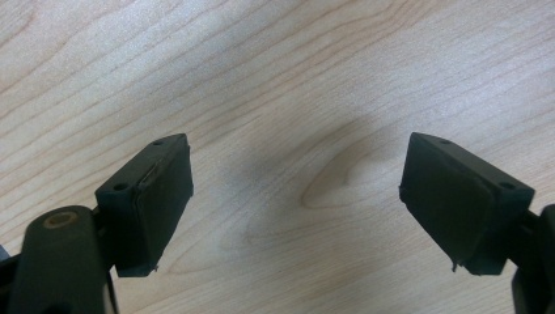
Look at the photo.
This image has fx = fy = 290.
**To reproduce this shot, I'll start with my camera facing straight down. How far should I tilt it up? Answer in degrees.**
13 degrees

